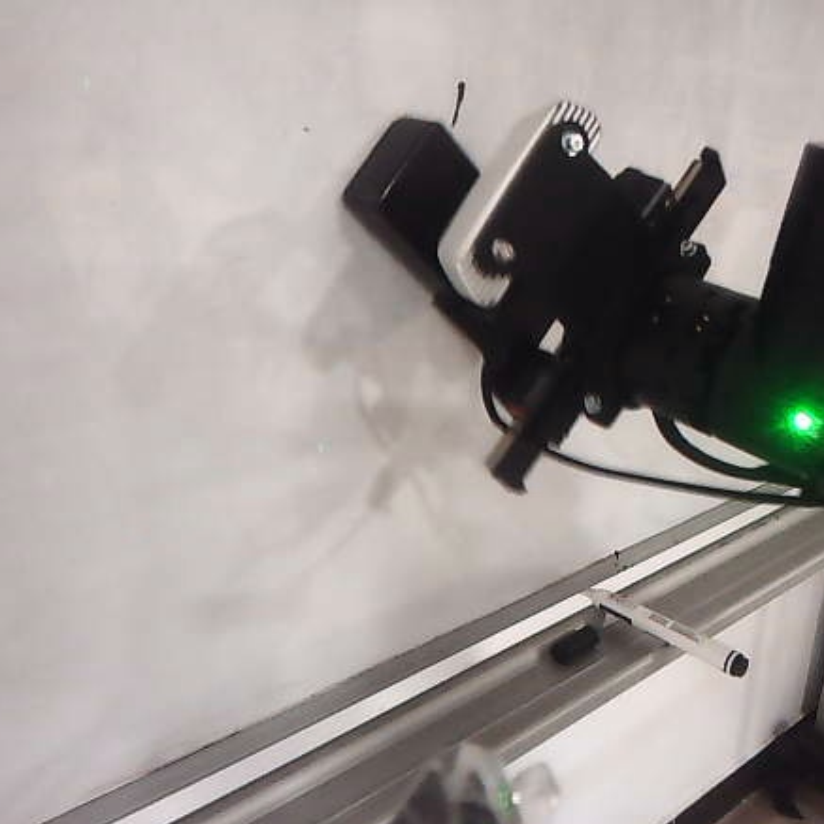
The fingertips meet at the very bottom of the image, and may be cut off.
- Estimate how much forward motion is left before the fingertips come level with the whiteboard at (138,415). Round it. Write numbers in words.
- twenty-four centimetres
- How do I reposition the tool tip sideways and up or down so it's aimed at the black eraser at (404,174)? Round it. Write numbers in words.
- five centimetres left; one centimetre up
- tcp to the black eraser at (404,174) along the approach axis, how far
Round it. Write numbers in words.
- thirty centimetres
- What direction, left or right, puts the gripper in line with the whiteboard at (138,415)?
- left
